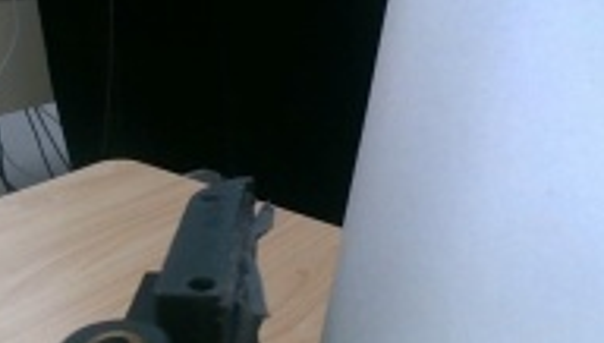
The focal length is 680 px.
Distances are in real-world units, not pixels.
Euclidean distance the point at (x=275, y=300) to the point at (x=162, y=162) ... 1.09 meters
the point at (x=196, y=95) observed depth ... 1.34 meters
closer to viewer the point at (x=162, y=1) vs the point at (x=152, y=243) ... the point at (x=152, y=243)
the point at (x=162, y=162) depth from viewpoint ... 1.42 meters
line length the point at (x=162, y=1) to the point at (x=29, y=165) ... 0.66 meters
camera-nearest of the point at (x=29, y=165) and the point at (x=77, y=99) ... the point at (x=77, y=99)
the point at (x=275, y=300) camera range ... 0.38 meters
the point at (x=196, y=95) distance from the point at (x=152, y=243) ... 0.94 meters
